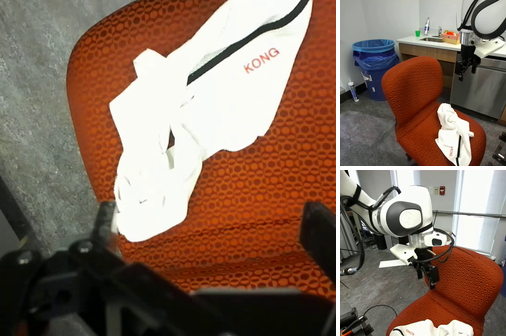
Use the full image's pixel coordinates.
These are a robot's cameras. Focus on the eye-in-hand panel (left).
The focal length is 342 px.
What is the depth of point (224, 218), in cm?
64.3
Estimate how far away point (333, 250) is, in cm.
13.1
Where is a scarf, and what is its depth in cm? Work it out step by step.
Pixel: (224, 112)
Edge pixels: (145, 49), (246, 145)
Span in the image = √((246 - 145)² + (145 - 49)²) = 139 px
Real span ≈ 23.3 cm
Distance = focal length × real span / span in the image = 342 × 23.3 / 139 = 57.3 cm
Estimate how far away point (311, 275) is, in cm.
50.2
